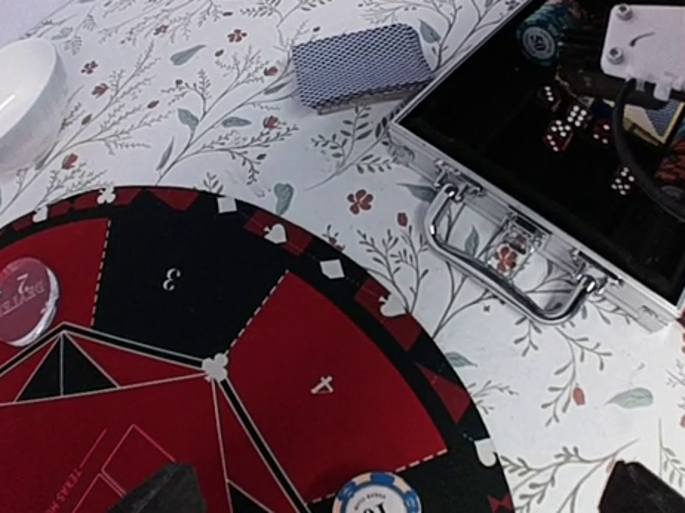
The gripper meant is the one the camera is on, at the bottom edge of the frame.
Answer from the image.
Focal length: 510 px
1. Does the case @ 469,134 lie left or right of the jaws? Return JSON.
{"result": "right"}
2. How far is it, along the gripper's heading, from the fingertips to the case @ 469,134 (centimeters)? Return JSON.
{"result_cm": 26}
